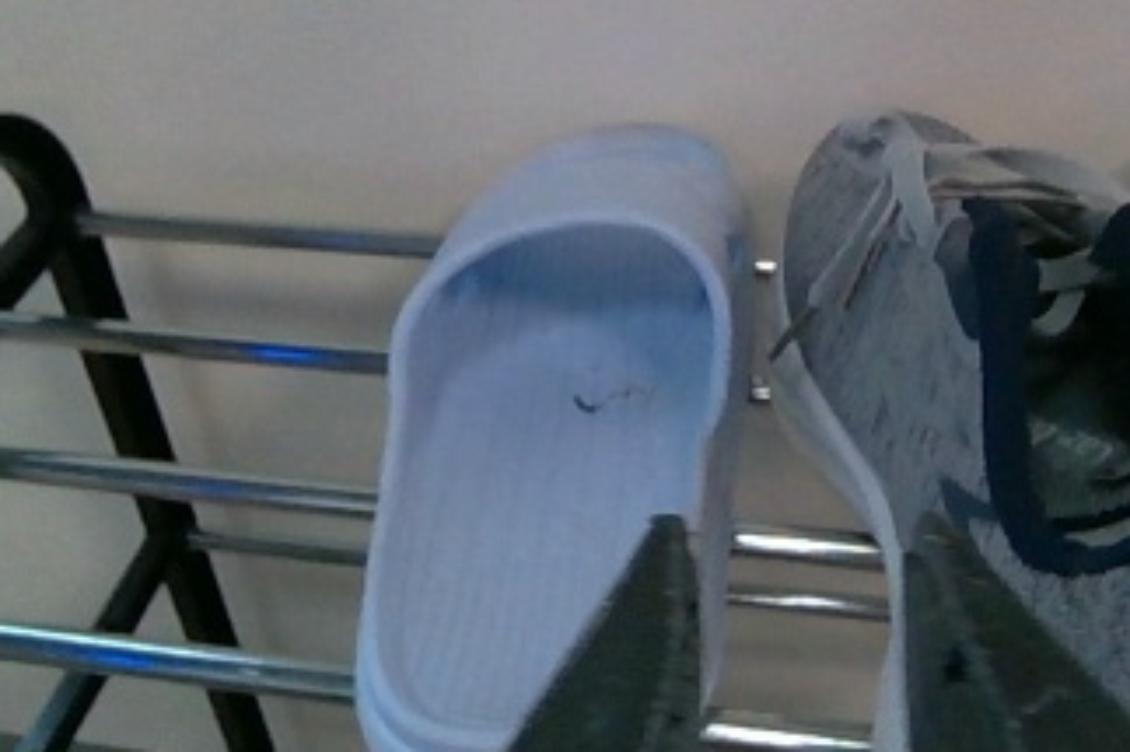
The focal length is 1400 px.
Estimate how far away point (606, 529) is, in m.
0.347
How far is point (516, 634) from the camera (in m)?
0.323
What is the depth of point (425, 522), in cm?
35.2
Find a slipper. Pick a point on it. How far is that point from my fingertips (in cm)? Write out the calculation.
Where the fingertips would meet: at (796, 557), depth ≈ 10.0 cm
Slipper: at (571, 330), depth ≈ 41.4 cm
Ahead = object depth - fingertip depth = 41.4 - 10.0 = 31.4 cm
Right of the fingertips ≈ -4.2 cm
Down from the fingertips ≈ 0.3 cm
Straight-line distance = sqrt(ahead^2 + right^2 + down^2) = sqrt(31.4^2 + (-4.2)^2 + 0.3^2) = 31.7 cm
